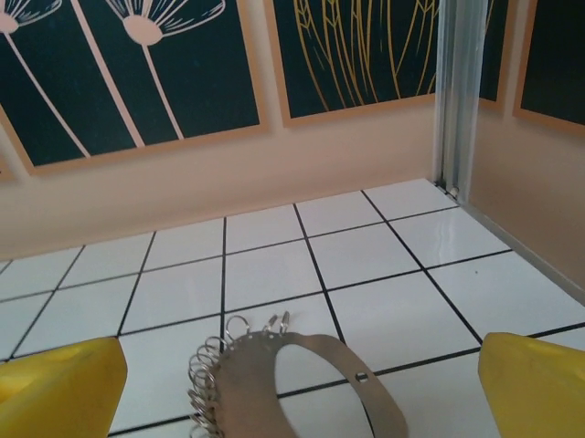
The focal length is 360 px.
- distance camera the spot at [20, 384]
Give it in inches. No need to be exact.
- 3 inches
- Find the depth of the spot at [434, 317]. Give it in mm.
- 301 millimetres
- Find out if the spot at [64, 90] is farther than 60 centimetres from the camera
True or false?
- false
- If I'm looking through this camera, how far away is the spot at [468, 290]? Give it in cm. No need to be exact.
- 32 centimetres
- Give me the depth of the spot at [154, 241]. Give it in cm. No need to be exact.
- 48 centimetres
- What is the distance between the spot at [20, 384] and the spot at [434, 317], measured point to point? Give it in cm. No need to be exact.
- 29 centimetres
